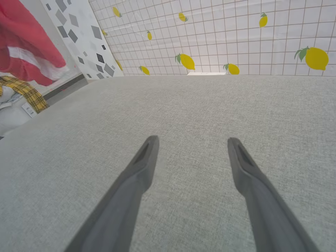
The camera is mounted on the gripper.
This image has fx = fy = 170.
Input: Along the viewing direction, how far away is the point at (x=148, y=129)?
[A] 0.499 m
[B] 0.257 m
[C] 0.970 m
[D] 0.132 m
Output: B
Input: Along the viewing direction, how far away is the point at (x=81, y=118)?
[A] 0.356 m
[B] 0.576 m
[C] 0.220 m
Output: A
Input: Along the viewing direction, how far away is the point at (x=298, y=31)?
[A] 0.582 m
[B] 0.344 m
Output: A
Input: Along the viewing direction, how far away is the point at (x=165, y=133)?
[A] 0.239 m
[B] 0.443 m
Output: A
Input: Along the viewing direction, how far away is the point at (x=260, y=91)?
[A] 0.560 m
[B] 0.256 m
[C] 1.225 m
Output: B
